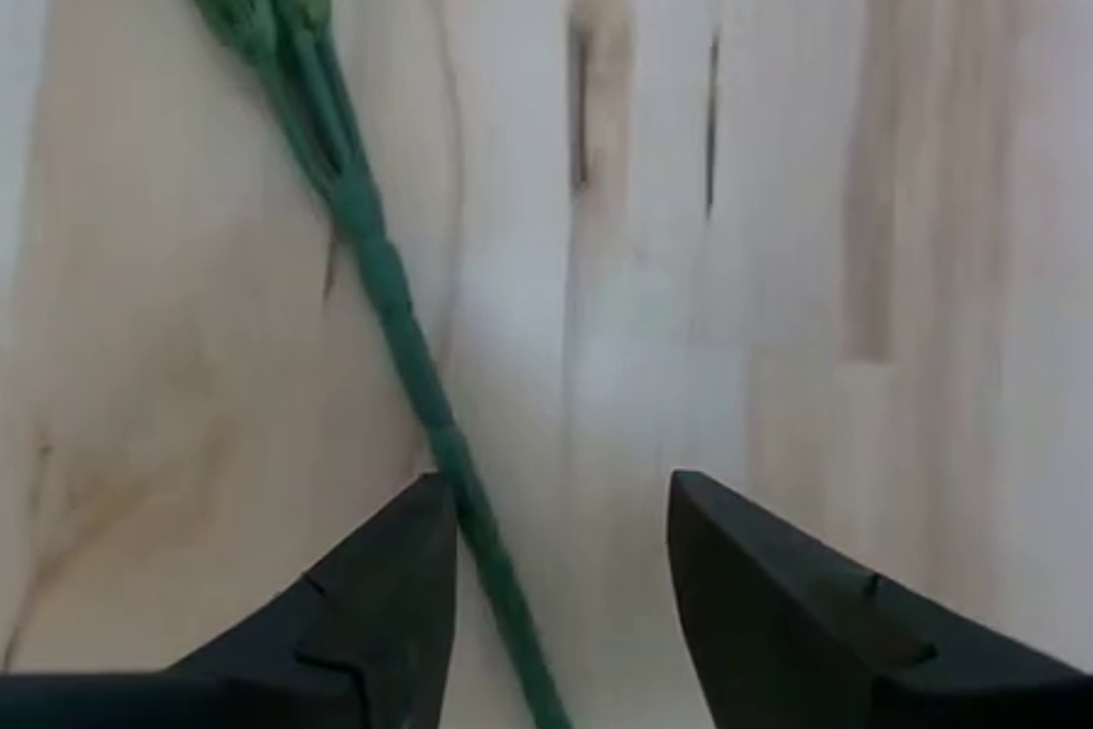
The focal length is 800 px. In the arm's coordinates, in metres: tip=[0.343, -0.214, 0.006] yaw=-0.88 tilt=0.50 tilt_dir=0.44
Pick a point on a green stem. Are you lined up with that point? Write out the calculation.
Green stem: at (401, 359)
Spot straight below the gripper: (553, 504)
Error right in the image ≈ -0.023 m
Error up in the image ≈ 0.021 m
Image right, in the arm's axes = (cos(yaw), sin(yaw)) = (cos(-0.88), sin(-0.88)) = (0.637, -0.771)
Image up, in the arm's axes = (-sin(yaw), cos(yaw)) = (0.771, 0.637)
Move = error right × image right + error up × image up = -0.023 × (0.637, -0.771) + 0.021 × (0.771, 0.637) = (0.002, 0.031) m
New position = tip + move = (0.343, -0.214) + (0.002, 0.031) = (0.345, -0.183) m
Length of the move = √(0.002² + 0.031²) = 0.031 m
Lined up (within 0.02 m)? 0.031 ≥ 0.02, so no
